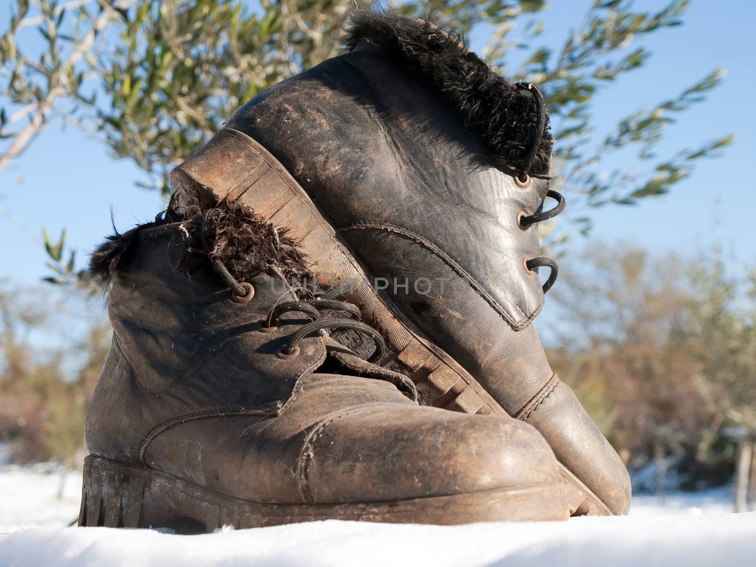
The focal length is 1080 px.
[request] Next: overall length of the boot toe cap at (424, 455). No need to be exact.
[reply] 5 inches
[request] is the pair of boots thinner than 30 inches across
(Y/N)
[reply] Y
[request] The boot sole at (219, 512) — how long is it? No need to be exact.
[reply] 10 inches
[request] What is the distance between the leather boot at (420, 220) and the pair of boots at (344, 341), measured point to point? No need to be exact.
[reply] 4 inches
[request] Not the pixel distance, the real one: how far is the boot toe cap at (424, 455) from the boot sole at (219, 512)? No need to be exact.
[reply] 5 inches
